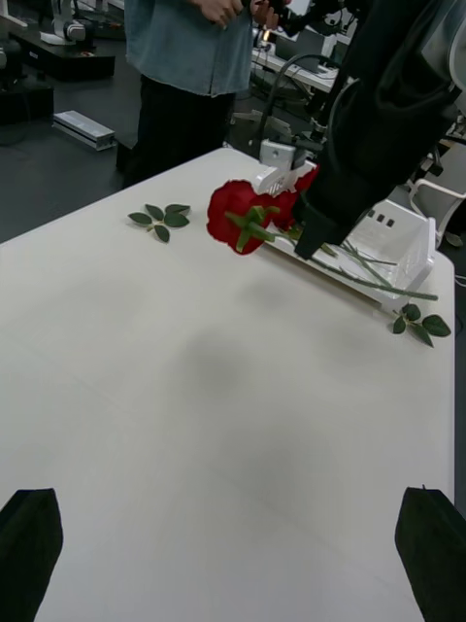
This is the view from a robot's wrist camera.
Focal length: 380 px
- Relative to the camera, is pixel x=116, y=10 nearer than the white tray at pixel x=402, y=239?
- No.
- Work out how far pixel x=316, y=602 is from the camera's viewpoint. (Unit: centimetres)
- 35.6 centimetres.
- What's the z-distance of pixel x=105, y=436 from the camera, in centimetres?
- 41.1 centimetres.
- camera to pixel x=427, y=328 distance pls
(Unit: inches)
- 29.2 inches.
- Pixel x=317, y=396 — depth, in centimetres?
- 53.9 centimetres.
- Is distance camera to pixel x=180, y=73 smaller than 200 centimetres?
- Yes.
